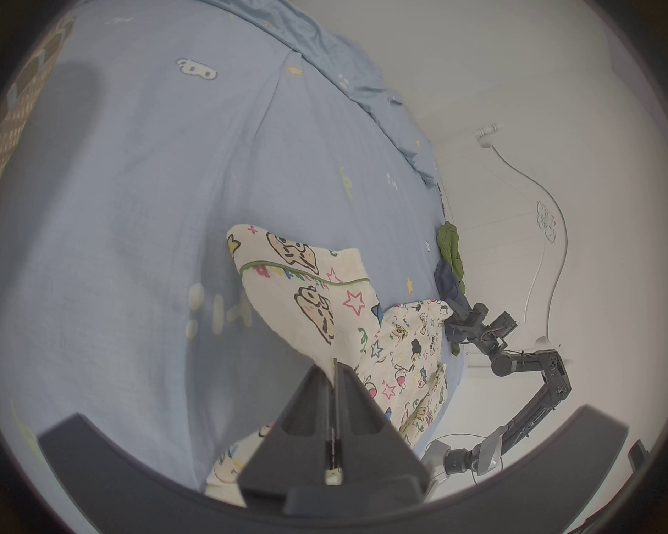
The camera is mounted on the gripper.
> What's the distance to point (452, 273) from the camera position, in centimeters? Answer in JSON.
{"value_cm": 53.4}
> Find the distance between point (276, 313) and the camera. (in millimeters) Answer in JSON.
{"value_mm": 82}
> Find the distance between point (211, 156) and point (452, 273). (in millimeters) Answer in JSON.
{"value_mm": 644}
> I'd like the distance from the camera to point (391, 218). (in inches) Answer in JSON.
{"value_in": 13.7}
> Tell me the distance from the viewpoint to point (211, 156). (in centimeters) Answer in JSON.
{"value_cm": 11.8}
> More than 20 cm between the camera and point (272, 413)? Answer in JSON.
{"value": false}
